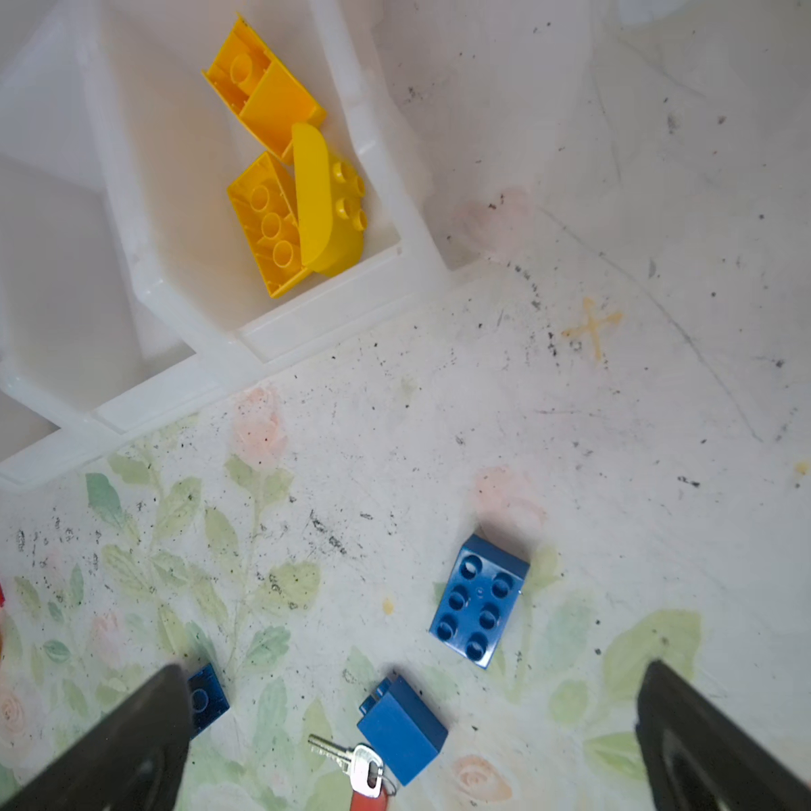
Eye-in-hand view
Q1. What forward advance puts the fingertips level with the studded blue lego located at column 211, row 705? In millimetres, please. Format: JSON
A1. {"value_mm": 129}

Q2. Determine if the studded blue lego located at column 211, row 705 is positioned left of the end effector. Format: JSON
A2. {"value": true}

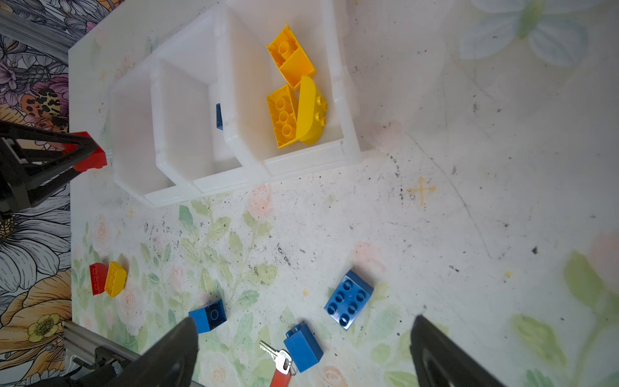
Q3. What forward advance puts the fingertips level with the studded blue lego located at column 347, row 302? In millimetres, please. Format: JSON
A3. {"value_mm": 99}

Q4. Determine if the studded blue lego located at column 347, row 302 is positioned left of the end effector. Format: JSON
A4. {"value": false}

